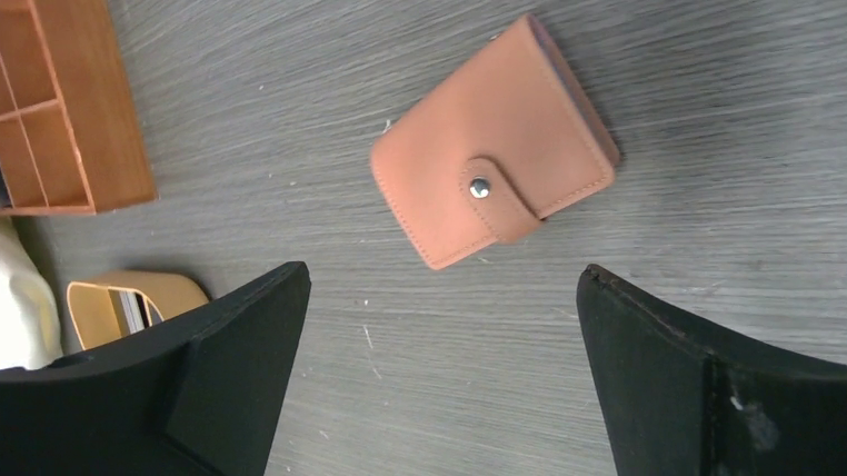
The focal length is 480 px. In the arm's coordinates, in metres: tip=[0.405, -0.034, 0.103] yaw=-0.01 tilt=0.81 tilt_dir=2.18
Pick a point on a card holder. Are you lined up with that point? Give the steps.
Card holder: at (498, 152)
Where the gripper would land, going straight down: (528, 221)
Gap right in the picture ~ -0.014 m
Gap up in the picture ~ 0.030 m
Picture right, in the arm's axes = (cos(yaw), sin(yaw)) = (cos(-0.01), sin(-0.01)) = (1.000, -0.010)
Picture up, in the arm's axes = (-sin(yaw), cos(yaw)) = (0.010, 1.000)
Move = gap right * picture right + gap up * picture up = -0.014 * (1.000, -0.010) + 0.030 * (0.010, 1.000) = (-0.014, 0.030) m
Target = tip + move = (0.405, -0.034) + (-0.014, 0.030) = (0.391, -0.004) m
Length of the move = sqrt((-0.014)**2 + 0.030**2) = 0.033 m
Lined up (within 0.02 m)? 0.033 >= 0.02, so no
